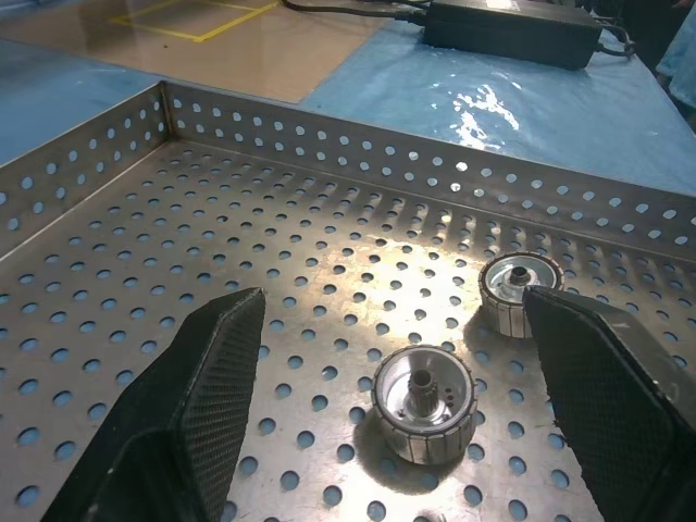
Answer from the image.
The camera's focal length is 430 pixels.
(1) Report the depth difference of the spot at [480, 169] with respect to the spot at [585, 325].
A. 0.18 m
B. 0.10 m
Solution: A. 0.18 m
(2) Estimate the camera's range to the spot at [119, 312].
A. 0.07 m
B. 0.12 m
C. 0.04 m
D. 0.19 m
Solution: D. 0.19 m
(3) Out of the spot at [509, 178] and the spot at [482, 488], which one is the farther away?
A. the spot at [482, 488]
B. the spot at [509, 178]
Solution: B. the spot at [509, 178]
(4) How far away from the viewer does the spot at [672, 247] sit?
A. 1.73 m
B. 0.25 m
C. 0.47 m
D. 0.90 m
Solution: B. 0.25 m
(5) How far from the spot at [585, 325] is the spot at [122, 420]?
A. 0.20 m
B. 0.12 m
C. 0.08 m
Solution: C. 0.08 m
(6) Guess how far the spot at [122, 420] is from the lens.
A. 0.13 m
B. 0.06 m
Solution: B. 0.06 m
